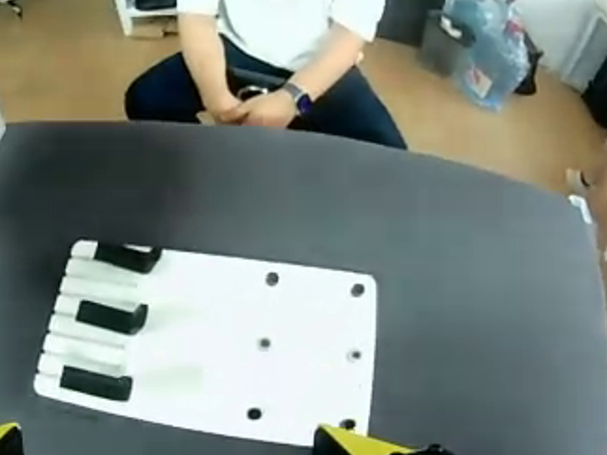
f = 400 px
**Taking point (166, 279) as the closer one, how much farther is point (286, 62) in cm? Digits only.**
57.9

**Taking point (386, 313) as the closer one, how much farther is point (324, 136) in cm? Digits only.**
10.7

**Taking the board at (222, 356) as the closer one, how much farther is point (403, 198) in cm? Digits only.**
12.6

